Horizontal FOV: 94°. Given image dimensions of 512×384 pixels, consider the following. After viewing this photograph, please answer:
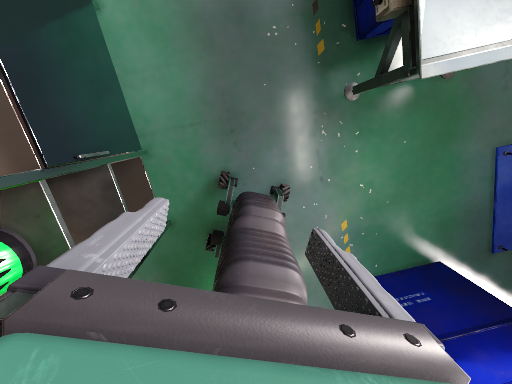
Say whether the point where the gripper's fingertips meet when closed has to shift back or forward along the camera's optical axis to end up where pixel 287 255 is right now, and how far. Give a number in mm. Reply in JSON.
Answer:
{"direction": "forward", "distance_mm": 642}

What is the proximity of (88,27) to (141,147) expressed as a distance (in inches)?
25.27

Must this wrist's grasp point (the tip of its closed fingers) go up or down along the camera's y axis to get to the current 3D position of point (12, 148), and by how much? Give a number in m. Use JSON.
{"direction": "up", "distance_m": 0.157}

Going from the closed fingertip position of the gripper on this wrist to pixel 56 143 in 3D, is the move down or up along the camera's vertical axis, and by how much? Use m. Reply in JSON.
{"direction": "up", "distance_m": 0.188}

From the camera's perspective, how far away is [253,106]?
151.9 centimetres

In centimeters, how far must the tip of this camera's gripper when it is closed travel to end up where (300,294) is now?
65.1

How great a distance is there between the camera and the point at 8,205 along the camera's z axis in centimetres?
71.5

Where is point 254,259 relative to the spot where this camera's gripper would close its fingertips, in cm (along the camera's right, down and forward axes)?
(0.7, 18.8, 57.3)

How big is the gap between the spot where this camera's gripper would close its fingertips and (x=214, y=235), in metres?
1.283

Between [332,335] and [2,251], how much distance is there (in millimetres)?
961

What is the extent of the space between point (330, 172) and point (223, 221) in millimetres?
832

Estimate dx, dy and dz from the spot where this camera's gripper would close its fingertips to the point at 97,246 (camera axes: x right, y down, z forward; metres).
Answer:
(-0.052, -0.006, -0.087)

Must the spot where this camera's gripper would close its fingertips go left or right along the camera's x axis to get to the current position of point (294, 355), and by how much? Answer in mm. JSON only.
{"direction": "right", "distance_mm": 21}

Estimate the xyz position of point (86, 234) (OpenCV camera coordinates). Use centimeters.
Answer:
(-81.8, 20.5, 114.4)

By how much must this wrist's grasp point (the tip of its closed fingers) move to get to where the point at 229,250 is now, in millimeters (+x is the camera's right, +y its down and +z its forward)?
(-80, 174, 636)

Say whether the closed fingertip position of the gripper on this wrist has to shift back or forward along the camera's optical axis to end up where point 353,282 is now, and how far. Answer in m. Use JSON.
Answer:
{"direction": "back", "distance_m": 0.063}

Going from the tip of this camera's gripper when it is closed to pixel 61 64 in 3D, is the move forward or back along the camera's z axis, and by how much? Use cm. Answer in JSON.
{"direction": "forward", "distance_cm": 70.8}

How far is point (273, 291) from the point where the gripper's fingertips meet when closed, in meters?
0.602

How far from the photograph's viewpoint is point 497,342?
1.228 m

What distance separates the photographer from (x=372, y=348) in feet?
0.207
